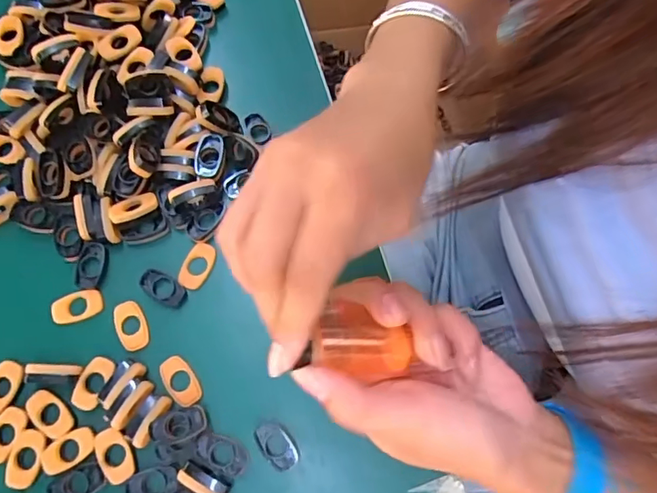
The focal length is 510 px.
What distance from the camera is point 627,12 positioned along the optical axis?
18.6 cm

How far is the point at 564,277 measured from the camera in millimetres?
237

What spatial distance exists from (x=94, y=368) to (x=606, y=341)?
29.2cm

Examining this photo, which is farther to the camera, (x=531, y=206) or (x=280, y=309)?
(x=531, y=206)

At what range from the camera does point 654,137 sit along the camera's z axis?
198 millimetres

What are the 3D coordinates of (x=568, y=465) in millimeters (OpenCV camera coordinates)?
(115, 104, 244)

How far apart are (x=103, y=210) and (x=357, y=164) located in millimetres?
224

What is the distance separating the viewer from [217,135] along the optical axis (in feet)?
1.20

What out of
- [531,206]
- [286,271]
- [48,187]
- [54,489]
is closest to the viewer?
[286,271]

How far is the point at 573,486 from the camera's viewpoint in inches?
9.63

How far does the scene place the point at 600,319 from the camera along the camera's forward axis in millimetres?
222

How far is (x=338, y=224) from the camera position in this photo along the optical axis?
0.638 feet

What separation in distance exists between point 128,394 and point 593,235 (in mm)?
275

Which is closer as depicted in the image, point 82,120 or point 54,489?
point 54,489

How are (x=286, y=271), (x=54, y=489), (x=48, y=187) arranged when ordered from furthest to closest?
1. (x=48, y=187)
2. (x=54, y=489)
3. (x=286, y=271)

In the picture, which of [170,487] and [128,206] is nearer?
[170,487]

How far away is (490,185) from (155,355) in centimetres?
23.4

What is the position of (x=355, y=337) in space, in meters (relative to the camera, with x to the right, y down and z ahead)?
(0.013, 0.042, 0.238)

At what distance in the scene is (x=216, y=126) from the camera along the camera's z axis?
0.37m

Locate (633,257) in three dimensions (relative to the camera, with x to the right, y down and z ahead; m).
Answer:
(0.126, 0.005, 0.211)

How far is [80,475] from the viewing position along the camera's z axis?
1.021 ft

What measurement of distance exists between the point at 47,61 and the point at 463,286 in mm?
363

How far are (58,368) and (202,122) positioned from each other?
0.19 m
